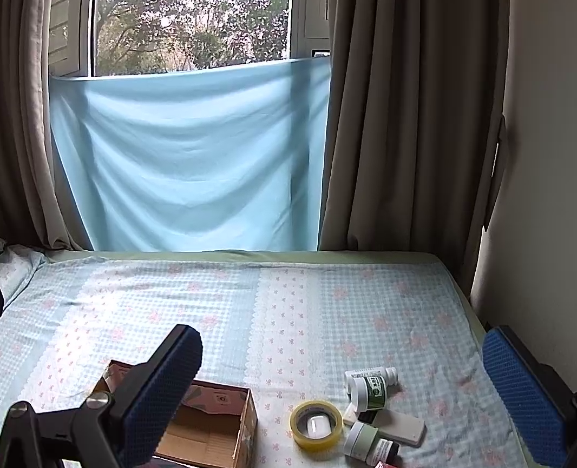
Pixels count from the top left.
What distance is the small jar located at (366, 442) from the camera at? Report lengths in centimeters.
From the viewpoint of this photo, the small jar located at (366, 442) is 43.7 cm away.
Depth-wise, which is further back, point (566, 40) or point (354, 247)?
Between point (354, 247) and point (566, 40), the one that lies farther from the camera is point (354, 247).
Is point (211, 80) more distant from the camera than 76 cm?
yes
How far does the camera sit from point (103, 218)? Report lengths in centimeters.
Point (103, 218) has a depth from the camera of 130.1 cm.
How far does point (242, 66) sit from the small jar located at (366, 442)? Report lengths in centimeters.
The direct distance between the small jar located at (366, 442) and point (242, 66) works out to 110.0 cm.
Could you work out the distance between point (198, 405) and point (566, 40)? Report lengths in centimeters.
The 3D distance between point (198, 405) and point (566, 40) comes to 115.1 cm.
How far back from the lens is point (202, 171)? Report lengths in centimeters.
The depth of point (202, 171) is 118.3 cm.
